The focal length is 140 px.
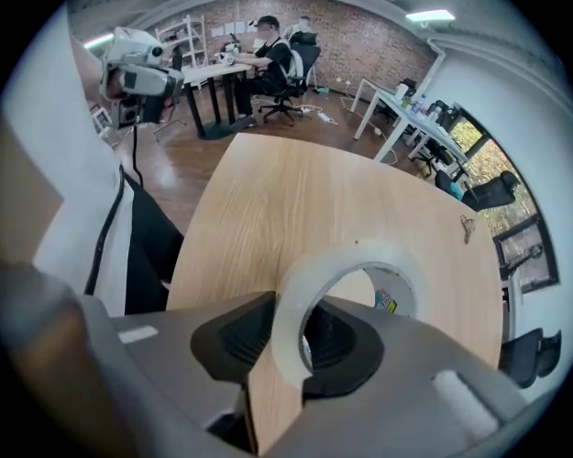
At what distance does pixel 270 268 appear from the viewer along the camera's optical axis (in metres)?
0.17

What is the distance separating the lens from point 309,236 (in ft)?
0.64

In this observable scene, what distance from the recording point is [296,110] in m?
1.56

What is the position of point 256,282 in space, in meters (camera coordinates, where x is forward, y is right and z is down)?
(0.163, -0.037, 0.066)

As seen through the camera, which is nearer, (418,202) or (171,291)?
(171,291)

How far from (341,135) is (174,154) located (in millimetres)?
2108

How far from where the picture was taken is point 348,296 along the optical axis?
16.3cm

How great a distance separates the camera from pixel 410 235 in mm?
217

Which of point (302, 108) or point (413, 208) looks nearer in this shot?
point (413, 208)

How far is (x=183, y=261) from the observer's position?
0.523 ft

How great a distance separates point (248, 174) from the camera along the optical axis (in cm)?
22.3

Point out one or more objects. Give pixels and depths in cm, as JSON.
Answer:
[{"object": "table", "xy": [297, 193], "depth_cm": 22.1}]

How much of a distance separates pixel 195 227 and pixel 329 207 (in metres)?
0.21

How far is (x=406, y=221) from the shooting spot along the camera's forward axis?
229mm

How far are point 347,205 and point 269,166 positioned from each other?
6.12 inches

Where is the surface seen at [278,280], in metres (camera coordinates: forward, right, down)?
(0.167, -0.010, 0.065)

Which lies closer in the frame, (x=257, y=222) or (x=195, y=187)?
(x=257, y=222)

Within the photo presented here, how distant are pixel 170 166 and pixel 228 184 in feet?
5.32
